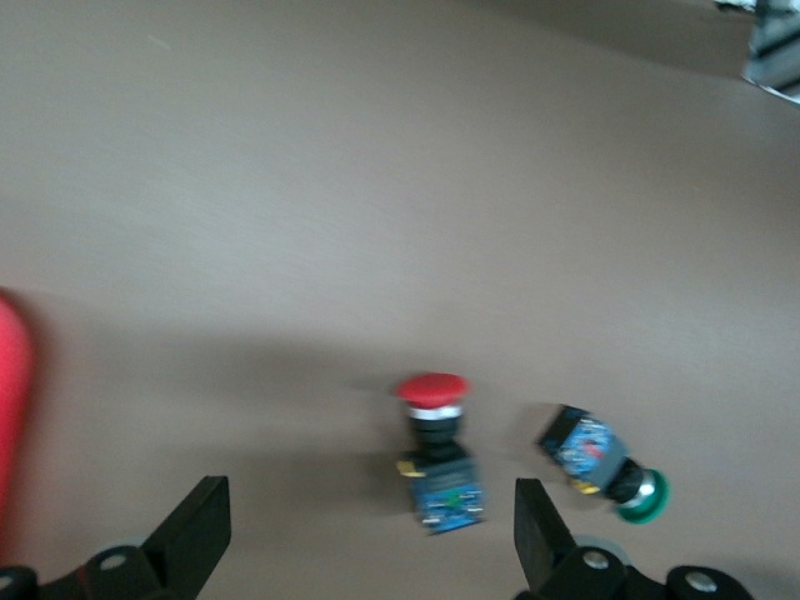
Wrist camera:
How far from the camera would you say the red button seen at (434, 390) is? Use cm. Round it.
28
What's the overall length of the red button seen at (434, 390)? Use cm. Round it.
4
